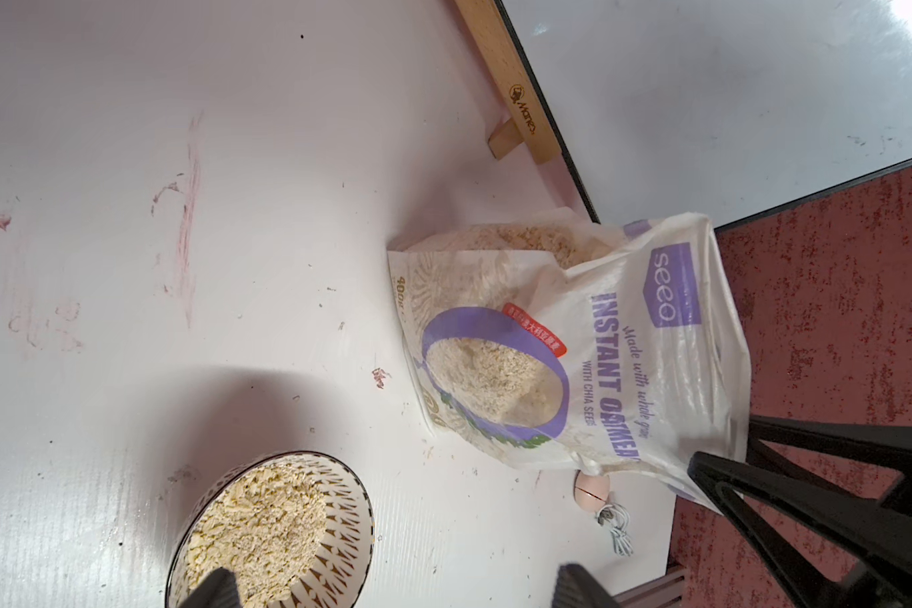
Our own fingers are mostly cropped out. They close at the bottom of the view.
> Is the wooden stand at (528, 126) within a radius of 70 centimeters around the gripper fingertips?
yes
